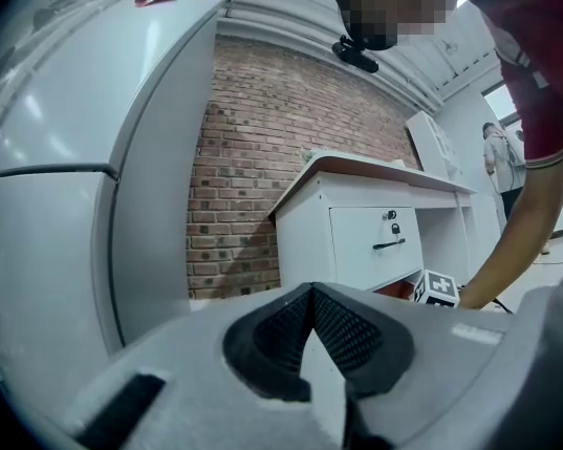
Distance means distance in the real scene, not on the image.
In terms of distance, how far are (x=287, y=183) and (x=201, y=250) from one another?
0.567m

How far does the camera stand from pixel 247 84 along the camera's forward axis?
2.912 feet

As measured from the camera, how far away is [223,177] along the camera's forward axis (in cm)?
78.6

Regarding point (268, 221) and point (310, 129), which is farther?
point (310, 129)

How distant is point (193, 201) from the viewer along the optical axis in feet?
2.410

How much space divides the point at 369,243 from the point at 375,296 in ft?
0.854

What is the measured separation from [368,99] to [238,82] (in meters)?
1.410

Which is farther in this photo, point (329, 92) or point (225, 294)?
point (329, 92)

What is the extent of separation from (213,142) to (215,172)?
19.0 cm

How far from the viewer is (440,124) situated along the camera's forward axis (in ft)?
5.152

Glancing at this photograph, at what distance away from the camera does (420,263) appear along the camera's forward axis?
36.1cm

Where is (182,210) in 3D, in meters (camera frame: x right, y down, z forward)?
(-0.404, -0.052, 0.606)

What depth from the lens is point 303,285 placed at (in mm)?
109

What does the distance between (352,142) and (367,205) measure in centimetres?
104.6

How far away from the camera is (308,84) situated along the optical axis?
1044mm

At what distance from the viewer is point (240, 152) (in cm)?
82.4

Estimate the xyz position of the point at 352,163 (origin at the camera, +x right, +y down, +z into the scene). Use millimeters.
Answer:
(137, -120, 272)

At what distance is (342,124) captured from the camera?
1075mm

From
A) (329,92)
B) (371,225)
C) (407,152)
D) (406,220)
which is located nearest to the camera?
(371,225)

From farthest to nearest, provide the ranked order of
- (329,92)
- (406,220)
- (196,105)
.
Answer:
(329,92) → (196,105) → (406,220)

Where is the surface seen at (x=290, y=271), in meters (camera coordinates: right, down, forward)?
(0.031, 0.164, 0.555)

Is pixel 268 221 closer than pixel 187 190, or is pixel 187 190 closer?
pixel 187 190

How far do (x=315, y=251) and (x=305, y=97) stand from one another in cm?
127.0
